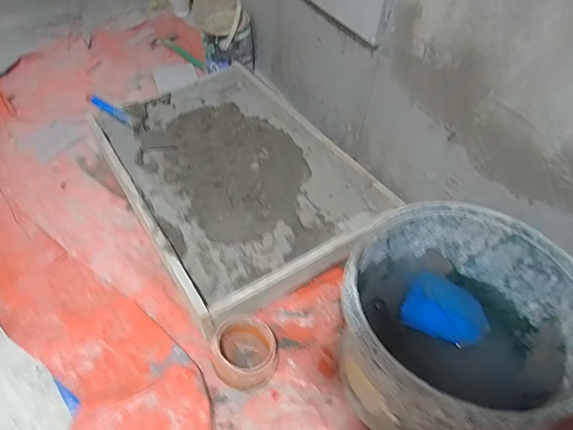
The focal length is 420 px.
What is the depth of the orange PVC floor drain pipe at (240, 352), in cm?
78.1
